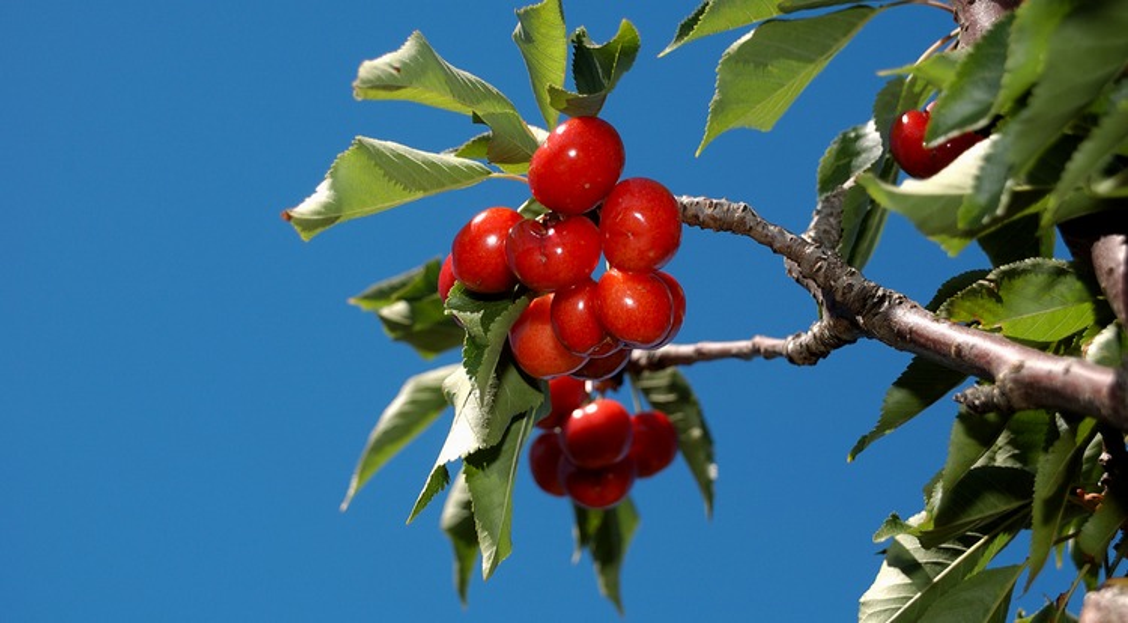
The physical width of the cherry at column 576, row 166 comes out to 2.3 centimetres.
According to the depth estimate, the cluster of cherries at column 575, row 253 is 39.5 centimetres from the camera.
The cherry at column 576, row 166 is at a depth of 39.1 centimetres.
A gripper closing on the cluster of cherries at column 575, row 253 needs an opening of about 5.2 centimetres.
